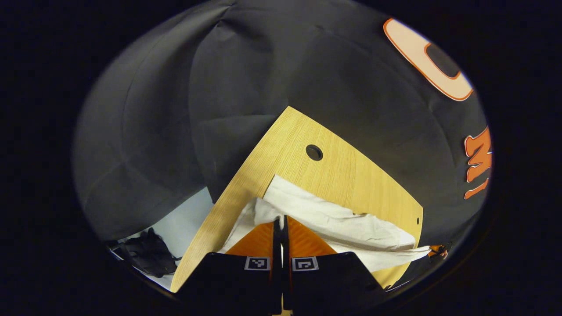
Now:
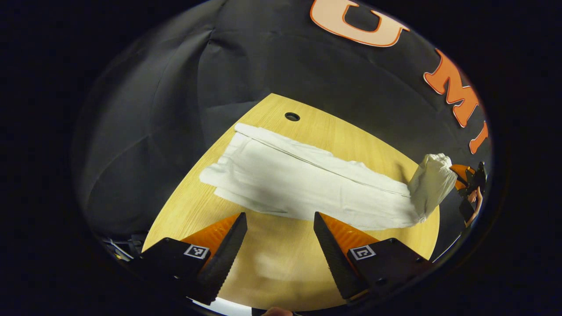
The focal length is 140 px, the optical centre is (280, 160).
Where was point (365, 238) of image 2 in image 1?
on the gripper
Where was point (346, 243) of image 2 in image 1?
on the gripper
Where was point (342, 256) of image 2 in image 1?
on the gripper
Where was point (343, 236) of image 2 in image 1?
on the gripper
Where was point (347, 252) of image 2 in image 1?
on the gripper
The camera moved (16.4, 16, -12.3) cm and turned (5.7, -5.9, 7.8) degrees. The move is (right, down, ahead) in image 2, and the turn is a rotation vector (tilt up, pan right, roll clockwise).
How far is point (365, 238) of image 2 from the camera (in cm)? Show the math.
Same point in image 1: it moves with the camera, so can't triangulate
Depth ~ 8.2 cm
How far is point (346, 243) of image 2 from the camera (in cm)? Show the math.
Same point in image 1: it moves with the camera, so can't triangulate
Depth ~ 8.0 cm
